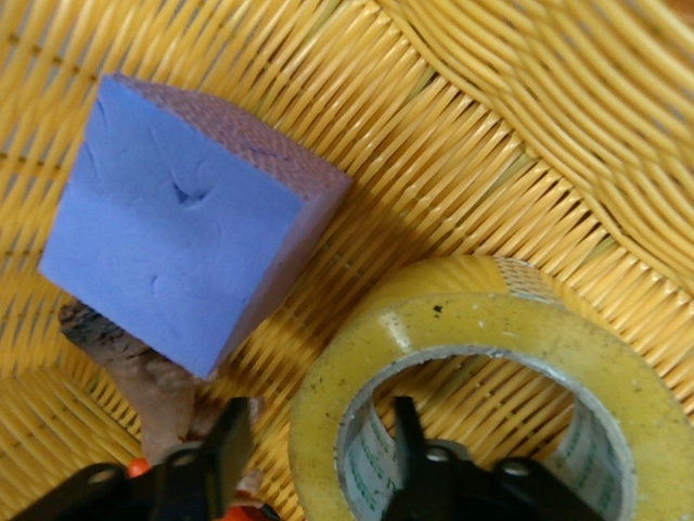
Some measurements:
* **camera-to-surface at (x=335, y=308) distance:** 17 cm.
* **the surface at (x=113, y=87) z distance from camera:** 10 cm.
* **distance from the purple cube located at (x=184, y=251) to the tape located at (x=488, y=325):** 8 cm.
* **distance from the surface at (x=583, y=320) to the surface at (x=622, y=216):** 4 cm.
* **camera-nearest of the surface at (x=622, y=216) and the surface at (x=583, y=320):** The surface at (x=583, y=320).
